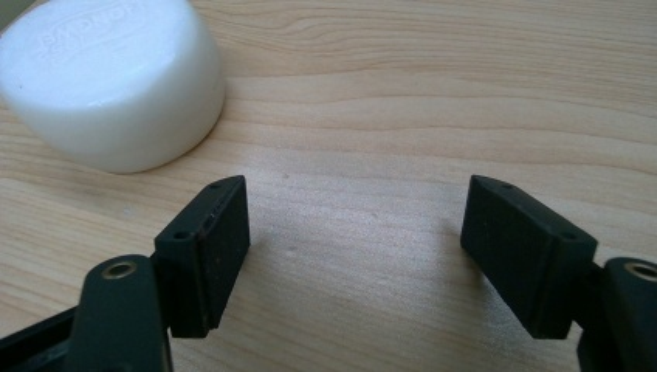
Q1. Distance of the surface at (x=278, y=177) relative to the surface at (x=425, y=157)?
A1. The distance of the surface at (x=425, y=157) from the surface at (x=278, y=177) is about 5.3 centimeters.

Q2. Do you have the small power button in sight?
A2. no

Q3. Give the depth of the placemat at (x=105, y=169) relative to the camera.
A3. I don't see any placemat in this image.

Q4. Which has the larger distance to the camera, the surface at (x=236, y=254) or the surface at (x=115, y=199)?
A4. Of the surface at (x=236, y=254) and the surface at (x=115, y=199), the one farther from the camera is the surface at (x=115, y=199).

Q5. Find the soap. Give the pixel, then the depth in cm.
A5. (x=107, y=76), 9.6 centimeters

